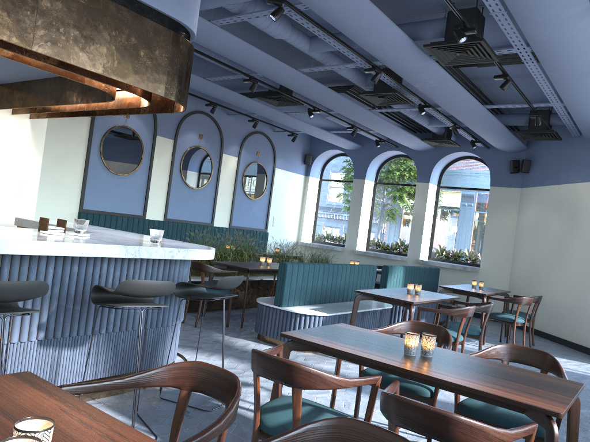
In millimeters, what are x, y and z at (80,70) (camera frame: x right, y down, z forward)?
(-1461, -1028, 3487)

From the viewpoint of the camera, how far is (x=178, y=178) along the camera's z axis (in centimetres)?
978

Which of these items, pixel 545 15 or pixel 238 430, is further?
pixel 545 15

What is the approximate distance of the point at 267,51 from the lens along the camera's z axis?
762cm

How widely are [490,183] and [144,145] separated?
6822mm

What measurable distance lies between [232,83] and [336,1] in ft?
17.7

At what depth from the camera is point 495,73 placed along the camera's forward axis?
24.0 ft

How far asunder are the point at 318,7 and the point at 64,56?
2.43 metres

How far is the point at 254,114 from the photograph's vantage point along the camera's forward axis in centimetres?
1020

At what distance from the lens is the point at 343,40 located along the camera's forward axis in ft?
20.0

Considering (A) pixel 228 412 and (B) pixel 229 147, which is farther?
(B) pixel 229 147

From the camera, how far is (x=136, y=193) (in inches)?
356

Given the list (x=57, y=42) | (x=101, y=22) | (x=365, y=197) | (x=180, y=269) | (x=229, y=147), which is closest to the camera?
(x=57, y=42)

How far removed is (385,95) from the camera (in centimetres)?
735

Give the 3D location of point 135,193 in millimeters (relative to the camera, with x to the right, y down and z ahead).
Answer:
(-2815, -494, 9027)

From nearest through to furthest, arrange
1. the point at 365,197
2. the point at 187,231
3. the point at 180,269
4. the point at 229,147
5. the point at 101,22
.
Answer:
the point at 101,22, the point at 180,269, the point at 187,231, the point at 229,147, the point at 365,197

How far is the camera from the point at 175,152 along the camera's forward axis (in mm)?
9617

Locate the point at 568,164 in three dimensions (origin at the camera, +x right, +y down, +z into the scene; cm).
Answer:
(470, -97, 876)

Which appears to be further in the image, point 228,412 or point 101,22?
point 101,22

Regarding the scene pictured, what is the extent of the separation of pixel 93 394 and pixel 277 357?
193cm

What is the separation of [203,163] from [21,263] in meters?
7.35

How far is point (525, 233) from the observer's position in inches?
383

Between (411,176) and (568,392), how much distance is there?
32.4ft
